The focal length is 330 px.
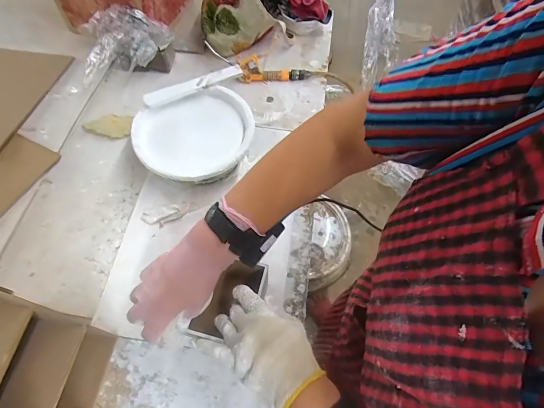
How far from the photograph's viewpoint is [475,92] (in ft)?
0.688

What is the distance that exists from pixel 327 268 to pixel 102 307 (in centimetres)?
63.2

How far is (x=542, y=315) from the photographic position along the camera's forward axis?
0.623ft

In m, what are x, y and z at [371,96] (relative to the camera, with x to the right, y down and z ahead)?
(0.085, -0.092, 0.280)

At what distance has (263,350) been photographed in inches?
14.44

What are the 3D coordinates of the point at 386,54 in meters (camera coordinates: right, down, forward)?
(0.642, -0.837, 1.838)

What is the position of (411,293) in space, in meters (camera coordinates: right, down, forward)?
(0.103, 0.066, 0.242)

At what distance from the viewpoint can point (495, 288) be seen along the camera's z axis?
0.646 feet

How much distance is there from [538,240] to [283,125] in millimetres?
605

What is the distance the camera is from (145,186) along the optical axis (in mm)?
641

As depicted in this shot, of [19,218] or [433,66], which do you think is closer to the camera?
[433,66]

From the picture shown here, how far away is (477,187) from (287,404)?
0.273 m

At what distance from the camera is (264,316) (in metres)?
0.382

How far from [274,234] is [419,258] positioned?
0.201 meters

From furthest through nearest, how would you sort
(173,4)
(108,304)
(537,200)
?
(173,4), (108,304), (537,200)

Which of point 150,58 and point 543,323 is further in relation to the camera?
point 150,58

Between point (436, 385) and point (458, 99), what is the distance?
0.611ft

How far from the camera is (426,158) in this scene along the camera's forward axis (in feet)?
0.885

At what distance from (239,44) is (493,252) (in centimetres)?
78.2

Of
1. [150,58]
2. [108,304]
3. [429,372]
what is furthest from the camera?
[150,58]

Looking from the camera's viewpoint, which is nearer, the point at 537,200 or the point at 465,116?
the point at 537,200

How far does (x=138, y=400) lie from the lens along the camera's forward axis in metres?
0.476

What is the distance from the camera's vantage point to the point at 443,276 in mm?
218
